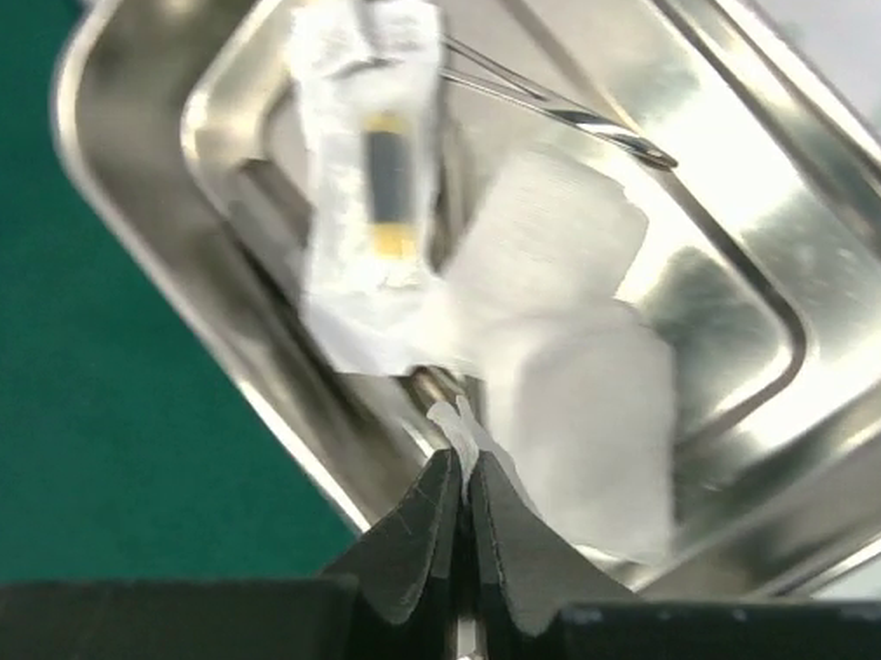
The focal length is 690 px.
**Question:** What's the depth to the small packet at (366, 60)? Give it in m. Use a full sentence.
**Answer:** From the lens, the small packet at (366, 60) is about 0.205 meters away.

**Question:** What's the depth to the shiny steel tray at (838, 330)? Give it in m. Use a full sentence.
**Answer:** From the lens, the shiny steel tray at (838, 330) is about 0.186 meters away.

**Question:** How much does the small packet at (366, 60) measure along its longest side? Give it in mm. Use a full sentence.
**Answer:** At its longest, the small packet at (366, 60) measures roughly 111 millimeters.

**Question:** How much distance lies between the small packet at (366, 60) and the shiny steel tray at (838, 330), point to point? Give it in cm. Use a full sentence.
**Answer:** The segment joining the small packet at (366, 60) and the shiny steel tray at (838, 330) has a length of 15.7 centimeters.

